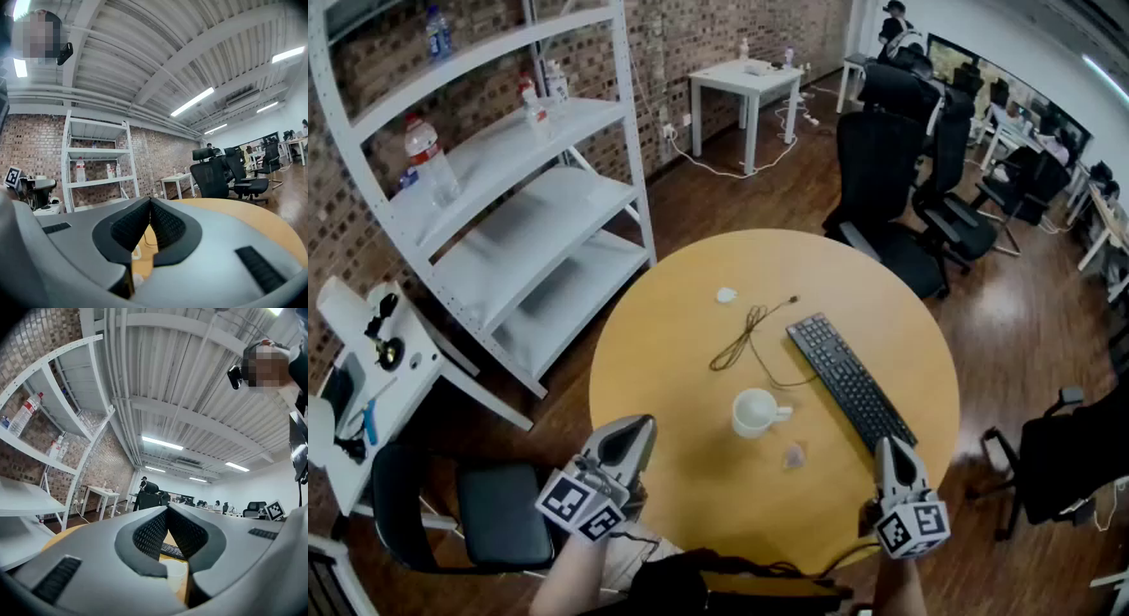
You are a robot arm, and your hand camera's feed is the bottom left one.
(1) How far away from the viewer does the spot at (120, 480) sit? Measure in meters. Round it. Format: JSON
Solution: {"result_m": 3.8}
(2) is the spot at (119, 459) behind the spot at (138, 457) depth-wise
Format: JSON
Solution: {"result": false}
(3) Compute the depth of the spot at (157, 413) in camera coordinates. Measure in meters. Round it. Format: JSON
Solution: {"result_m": 1.9}
(4) At what distance from the camera does the spot at (169, 474) appear? Measure in meters. Round it. Format: JSON
Solution: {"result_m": 4.5}
